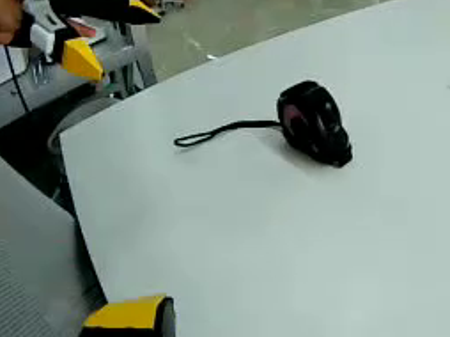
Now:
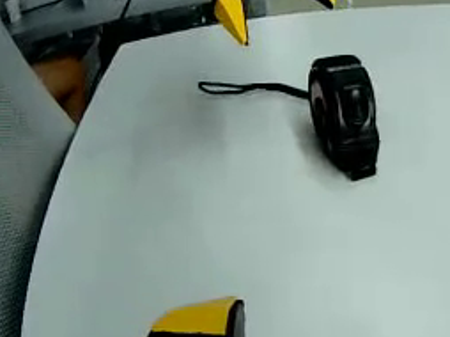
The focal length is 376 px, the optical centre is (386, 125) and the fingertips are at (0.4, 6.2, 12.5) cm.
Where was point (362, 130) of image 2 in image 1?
[336, 131]
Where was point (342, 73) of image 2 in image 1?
[313, 93]
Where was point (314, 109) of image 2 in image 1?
[288, 129]
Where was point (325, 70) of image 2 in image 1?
[297, 95]
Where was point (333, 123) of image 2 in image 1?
[316, 132]
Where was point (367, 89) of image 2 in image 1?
[332, 100]
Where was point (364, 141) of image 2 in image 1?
[339, 139]
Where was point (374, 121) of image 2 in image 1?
[340, 123]
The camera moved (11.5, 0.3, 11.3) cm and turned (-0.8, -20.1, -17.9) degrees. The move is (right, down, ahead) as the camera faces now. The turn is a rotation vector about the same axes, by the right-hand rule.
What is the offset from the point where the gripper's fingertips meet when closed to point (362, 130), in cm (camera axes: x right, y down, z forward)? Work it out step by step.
Match in image 1: (336, 131)
Lens distortion: small
With the camera's turn undone = (336, 131) rotated by (0.8, 20.1, 17.9) degrees = (469, 131)
Shift in x = 469 - 362 = 107 px
Pixels from centre = 469 - 386 = 83 px
Depth = (focal length * move right - pixels from centre * move ahead) / shift = (376 * 11.5 - 83 * 11.3) / 107 = (4324 - 937.9) / 107 = 3386.1 / 107 = 31.6 cm
Right of the camera = (x - centre x) * depth / focal length = (362 - 386) * 31.6 / 376 = -2.0 cm
Down from the camera = (y - centre y) * depth / focal length = (130 - 125) * 31.6 / 376 = 0.4 cm
From the fingertips = (right, down, depth) - fingertips = (-2.0, 0.4, 31.6) - (0.4, 6.2, 12.5) = (-2.4, -5.8, 19.1) cm
Between the fingers? no
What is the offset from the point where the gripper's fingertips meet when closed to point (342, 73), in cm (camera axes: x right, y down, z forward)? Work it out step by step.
Match in image 1: (313, 93)
Lens distortion: small
With the camera's turn undone = (313, 93) rotated by (0.8, 20.1, 17.9) degrees = (458, 88)
Shift in x = 458 - 342 = 116 px
Pixels from centre = 458 - 386 = 72 px
Depth = (focal length * move right - pixels from centre * move ahead) / shift = (376 * 11.5 - 72 * 11.3) / 116 = (4324 - 813.6) / 116 = 3510.4 / 116 = 30.3 cm
Right of the camera = (x - centre x) * depth / focal length = (342 - 386) * 30.3 / 376 = -3.5 cm
Down from the camera = (y - centre y) * depth / focal length = (73 - 125) * 30.3 / 376 = -4.2 cm
From the fingertips = (right, down, depth) - fingertips = (-3.5, -4.2, 30.3) - (0.4, 6.2, 12.5) = (-3.9, -10.4, 17.8) cm
Between the fingers? no
